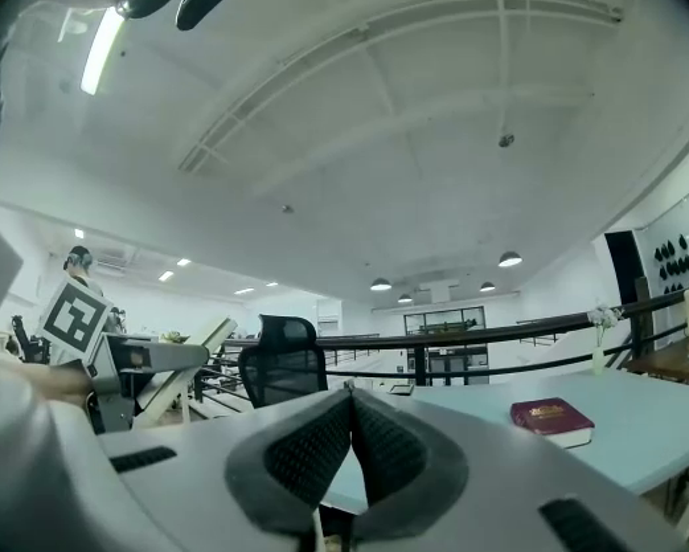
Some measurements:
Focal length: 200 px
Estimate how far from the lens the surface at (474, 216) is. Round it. 352 cm
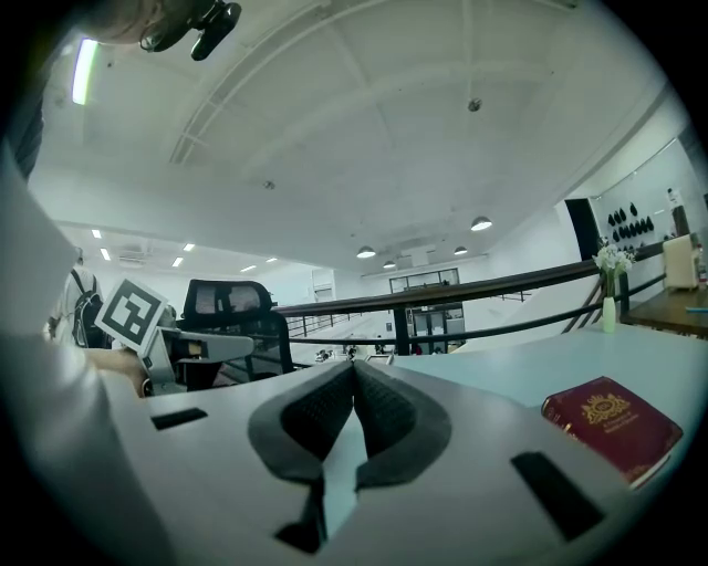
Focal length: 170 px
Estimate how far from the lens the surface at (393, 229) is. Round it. 475 cm
